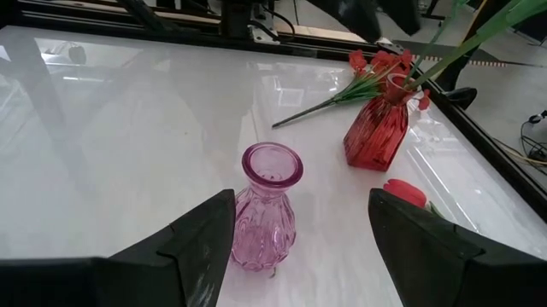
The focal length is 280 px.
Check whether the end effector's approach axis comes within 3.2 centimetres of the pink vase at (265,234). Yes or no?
No.
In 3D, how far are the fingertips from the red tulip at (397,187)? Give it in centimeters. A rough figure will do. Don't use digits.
Twenty-four centimetres.
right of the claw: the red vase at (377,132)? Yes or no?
Yes.
